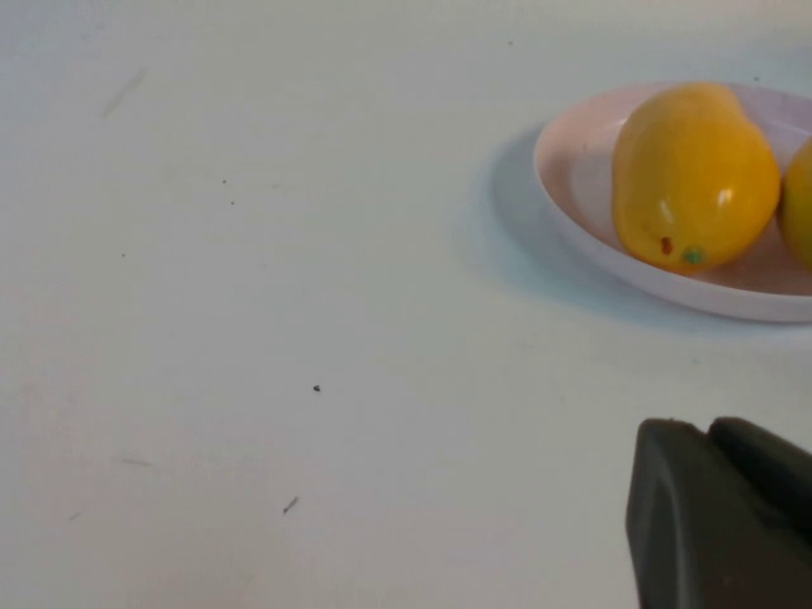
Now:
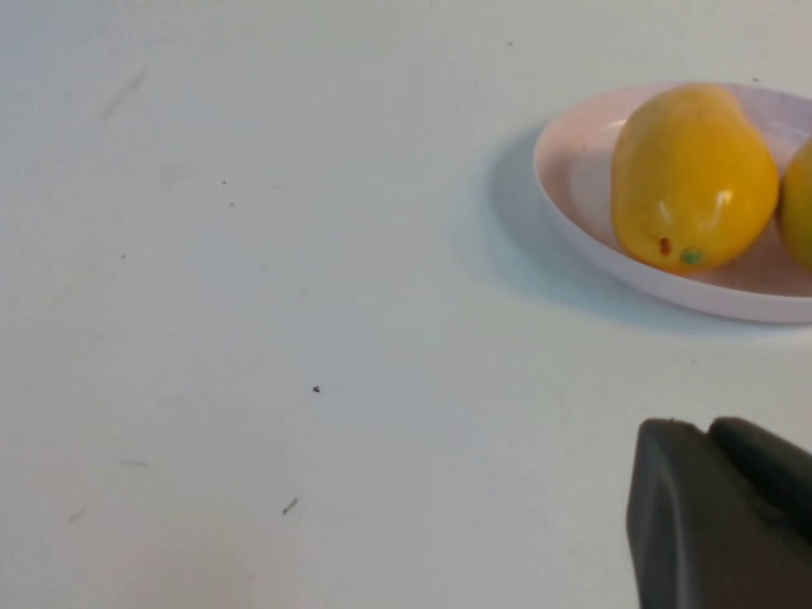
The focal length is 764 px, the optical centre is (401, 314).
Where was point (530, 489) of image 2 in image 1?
[532, 488]
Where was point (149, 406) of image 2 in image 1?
[148, 406]
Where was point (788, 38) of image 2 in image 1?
[789, 38]
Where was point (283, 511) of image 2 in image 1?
[283, 511]
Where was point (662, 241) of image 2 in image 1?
[664, 240]
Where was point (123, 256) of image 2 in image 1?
[123, 256]
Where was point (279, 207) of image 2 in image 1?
[279, 207]
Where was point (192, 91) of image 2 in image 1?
[192, 92]
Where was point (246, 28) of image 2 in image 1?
[247, 29]
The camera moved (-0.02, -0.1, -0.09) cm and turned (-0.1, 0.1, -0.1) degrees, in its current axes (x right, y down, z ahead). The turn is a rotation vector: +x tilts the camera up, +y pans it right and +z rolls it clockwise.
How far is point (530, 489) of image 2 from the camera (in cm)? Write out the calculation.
In image 1: (532, 488)
Lens distortion: small
Corrected for the turn = (532, 488) rotated by (0.1, -0.1, 0.1) degrees = (530, 487)
Parallax in y = 487 - 489 = -2 px, too small to triangulate
Depth ≈ 25.2 cm
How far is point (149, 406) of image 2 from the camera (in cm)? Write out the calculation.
In image 1: (148, 406)
Lens distortion: small
Corrected for the turn = (148, 406) rotated by (0.1, -0.1, 0.1) degrees = (146, 404)
Parallax in x = 146 - 149 = -3 px, too small to triangulate
Depth ≈ 28.1 cm
